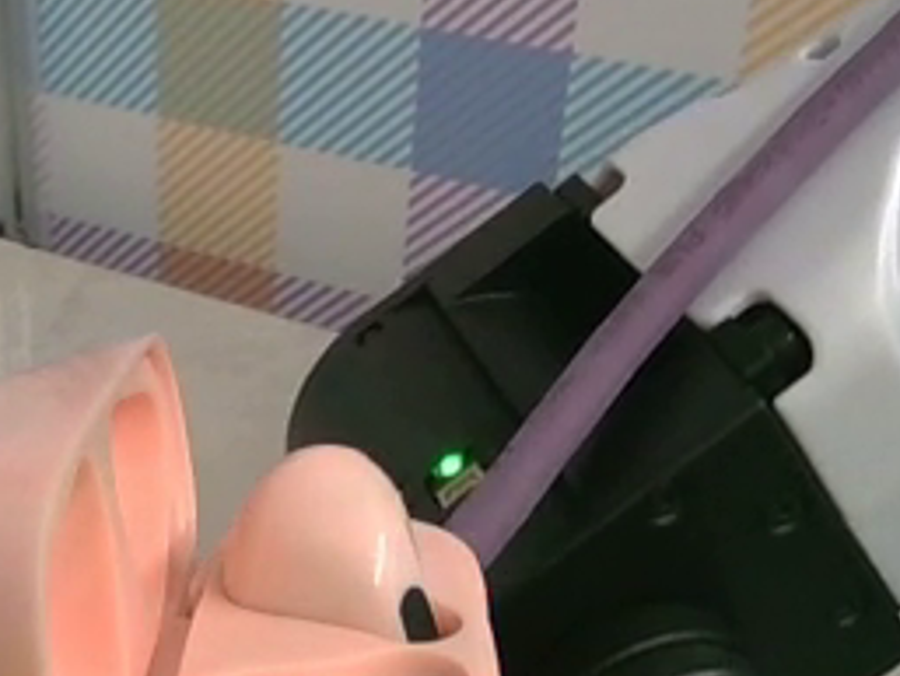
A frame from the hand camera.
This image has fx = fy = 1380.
> A guess about which side of the lid the pale pink earbud at (320,551) is on turned out correct. Which side was guessed, right or left?
1) left
2) right
2) right
> With x increasing rightward, is the step dx from the lid to the image centre positive?
1) no
2) yes
2) yes
